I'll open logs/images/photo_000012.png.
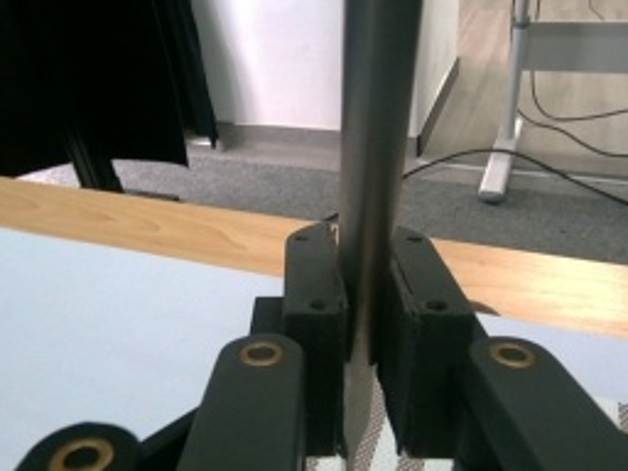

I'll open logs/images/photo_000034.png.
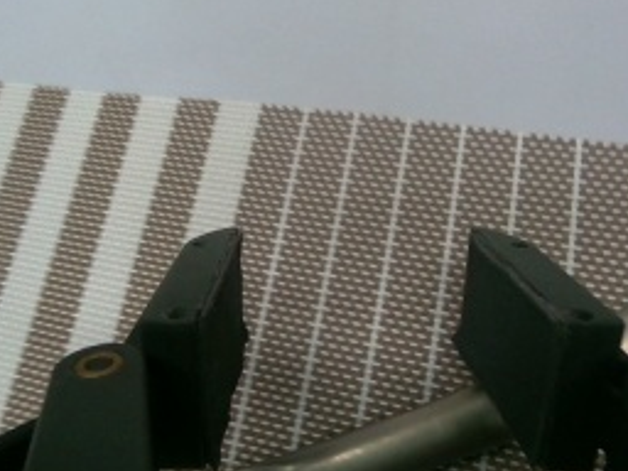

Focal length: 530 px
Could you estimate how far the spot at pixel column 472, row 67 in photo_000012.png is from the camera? 241 centimeters
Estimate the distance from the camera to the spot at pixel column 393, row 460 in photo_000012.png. 24 centimeters
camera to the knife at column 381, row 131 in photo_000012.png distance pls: 7 centimeters
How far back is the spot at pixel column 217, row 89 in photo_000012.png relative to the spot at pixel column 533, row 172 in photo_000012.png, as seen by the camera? 30 centimeters
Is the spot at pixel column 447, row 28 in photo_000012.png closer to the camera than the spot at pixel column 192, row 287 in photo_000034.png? No
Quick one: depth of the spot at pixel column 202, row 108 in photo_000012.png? 196 centimeters
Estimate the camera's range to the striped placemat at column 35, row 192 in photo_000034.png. 14 centimeters
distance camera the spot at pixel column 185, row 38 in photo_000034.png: 15 centimeters
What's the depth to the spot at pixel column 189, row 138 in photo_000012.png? 207 centimeters
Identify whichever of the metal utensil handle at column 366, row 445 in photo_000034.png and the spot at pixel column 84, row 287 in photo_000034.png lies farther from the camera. The spot at pixel column 84, row 287 in photo_000034.png
